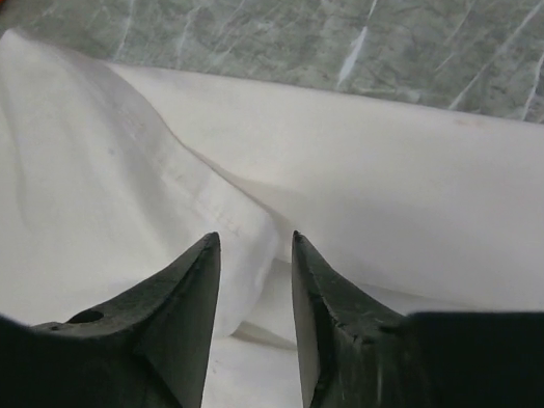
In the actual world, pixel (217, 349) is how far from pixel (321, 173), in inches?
Approx. 4.4 in.

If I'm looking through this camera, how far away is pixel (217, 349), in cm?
Approx. 22.3 cm.

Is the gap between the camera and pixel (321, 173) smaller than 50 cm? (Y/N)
Y.

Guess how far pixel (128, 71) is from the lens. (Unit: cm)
Approx. 22.4 cm.

